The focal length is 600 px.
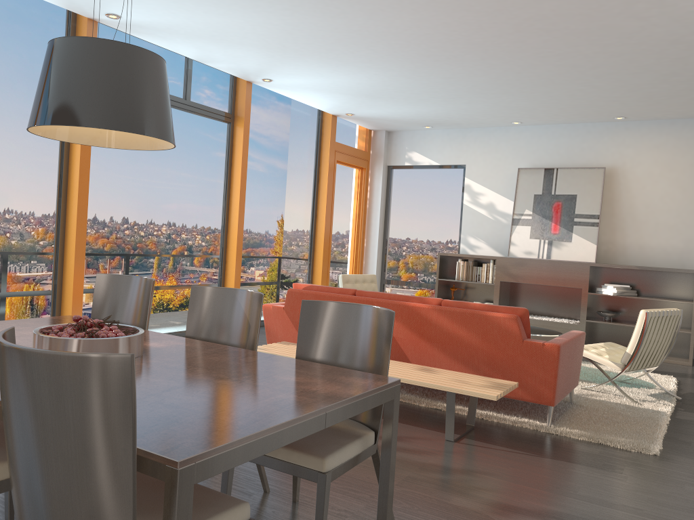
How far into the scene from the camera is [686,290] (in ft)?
25.5

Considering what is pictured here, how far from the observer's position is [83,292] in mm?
5674

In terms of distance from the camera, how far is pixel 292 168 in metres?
8.66

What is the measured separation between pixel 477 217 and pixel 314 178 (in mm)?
2603

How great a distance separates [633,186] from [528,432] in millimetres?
5340

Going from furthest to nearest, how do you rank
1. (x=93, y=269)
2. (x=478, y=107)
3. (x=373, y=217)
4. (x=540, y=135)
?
(x=373, y=217) → (x=540, y=135) → (x=478, y=107) → (x=93, y=269)

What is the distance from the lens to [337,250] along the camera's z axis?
9678 mm

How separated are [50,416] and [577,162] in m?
8.48

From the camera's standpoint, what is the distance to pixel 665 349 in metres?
5.47

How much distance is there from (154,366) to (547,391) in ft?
9.45

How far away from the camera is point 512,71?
6.34 metres

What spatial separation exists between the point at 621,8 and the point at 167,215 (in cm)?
486

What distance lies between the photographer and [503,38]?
17.6 feet

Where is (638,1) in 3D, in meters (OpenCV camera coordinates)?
(2.14, -1.87, 4.42)

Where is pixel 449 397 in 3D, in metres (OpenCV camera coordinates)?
(0.66, 0.91, 3.85)

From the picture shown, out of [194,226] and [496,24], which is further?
[194,226]

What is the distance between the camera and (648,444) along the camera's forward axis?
3.95 m

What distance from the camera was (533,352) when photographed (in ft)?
13.7

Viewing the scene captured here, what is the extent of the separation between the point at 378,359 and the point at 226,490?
0.80 metres

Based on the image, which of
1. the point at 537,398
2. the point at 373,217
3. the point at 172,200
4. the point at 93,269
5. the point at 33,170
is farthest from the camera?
the point at 373,217

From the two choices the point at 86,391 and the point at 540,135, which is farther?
the point at 540,135

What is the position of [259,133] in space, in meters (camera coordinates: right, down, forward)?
(-1.16, -1.62, 8.00)

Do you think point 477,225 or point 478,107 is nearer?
point 478,107
